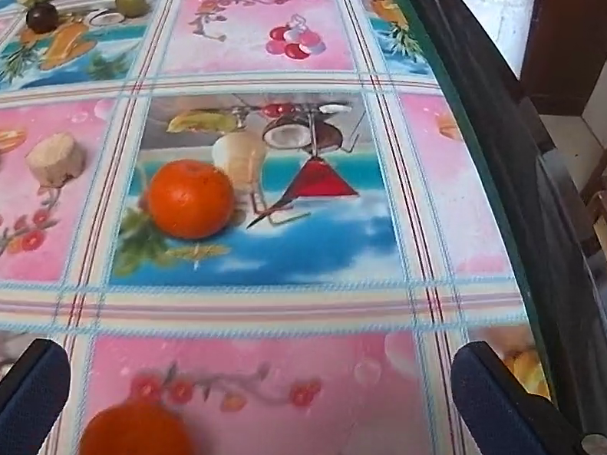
With the camera held level facing south, which way from centre lies the orange at pixel column 190, row 196, west or east?
=> East.
I want a half-size crop that excludes the orange at pixel column 190, row 196. Which half do I discard, left or right?
=> Left.
